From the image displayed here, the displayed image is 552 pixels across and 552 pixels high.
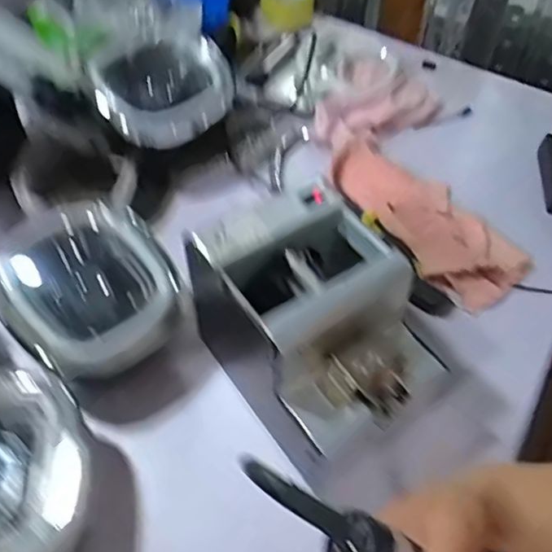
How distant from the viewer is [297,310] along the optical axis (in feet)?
1.428

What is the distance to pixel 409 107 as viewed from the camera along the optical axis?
78.4cm

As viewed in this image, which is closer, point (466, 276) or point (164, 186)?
point (466, 276)

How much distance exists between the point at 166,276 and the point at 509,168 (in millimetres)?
590

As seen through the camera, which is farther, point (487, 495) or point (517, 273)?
point (517, 273)

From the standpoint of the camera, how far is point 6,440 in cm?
41.6

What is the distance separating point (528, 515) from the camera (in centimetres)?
36.4

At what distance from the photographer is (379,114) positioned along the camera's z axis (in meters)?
0.718

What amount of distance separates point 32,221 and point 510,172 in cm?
66.1

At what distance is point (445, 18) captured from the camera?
34.90 inches

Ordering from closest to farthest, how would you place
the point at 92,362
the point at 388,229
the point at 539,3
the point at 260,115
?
1. the point at 92,362
2. the point at 388,229
3. the point at 260,115
4. the point at 539,3

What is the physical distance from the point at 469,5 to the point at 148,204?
22.08 inches

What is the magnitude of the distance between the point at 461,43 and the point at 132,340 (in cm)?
72.3

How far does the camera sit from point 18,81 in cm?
60.3

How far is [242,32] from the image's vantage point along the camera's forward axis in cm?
89.4

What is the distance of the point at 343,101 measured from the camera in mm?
761

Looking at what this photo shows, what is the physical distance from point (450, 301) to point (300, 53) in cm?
40.1

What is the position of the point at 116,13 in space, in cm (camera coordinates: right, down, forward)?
(-19.5, -31.9, 73.4)

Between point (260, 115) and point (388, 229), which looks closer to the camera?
point (388, 229)

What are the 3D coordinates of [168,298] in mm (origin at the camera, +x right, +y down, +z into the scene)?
(-92, 20, 495)

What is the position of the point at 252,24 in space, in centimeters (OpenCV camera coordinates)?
(-3.4, -38.0, 90.1)

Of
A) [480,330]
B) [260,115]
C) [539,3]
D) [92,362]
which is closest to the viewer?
[92,362]

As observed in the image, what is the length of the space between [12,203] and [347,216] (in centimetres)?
38.5
